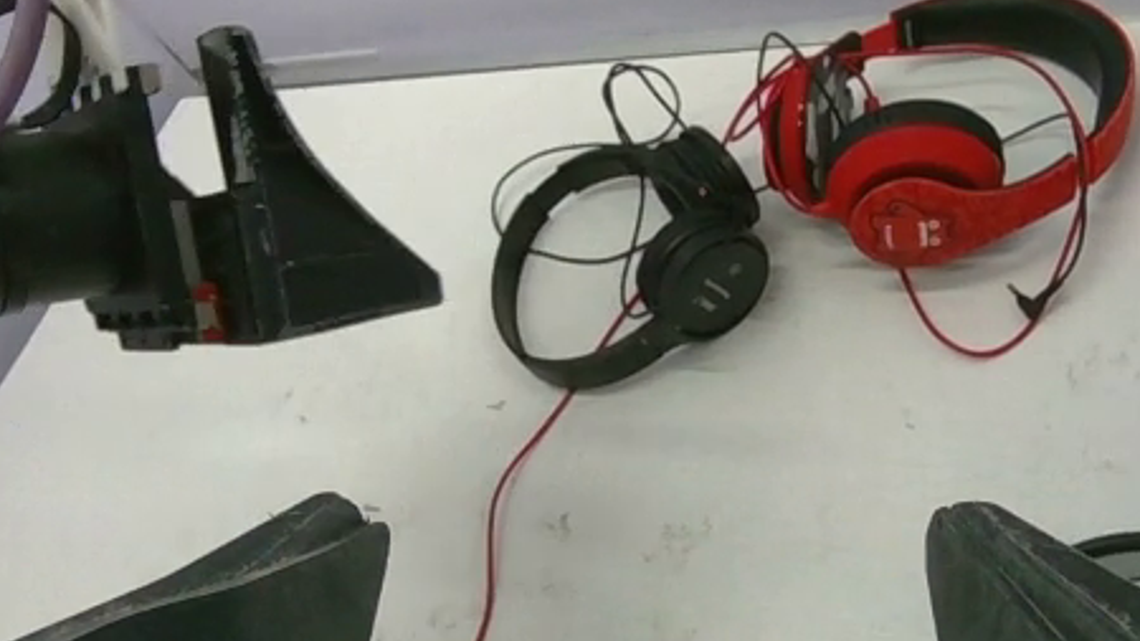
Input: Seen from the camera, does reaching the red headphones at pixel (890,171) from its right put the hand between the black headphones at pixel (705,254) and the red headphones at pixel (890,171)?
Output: no
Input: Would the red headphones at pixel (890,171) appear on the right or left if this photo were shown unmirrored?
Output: right
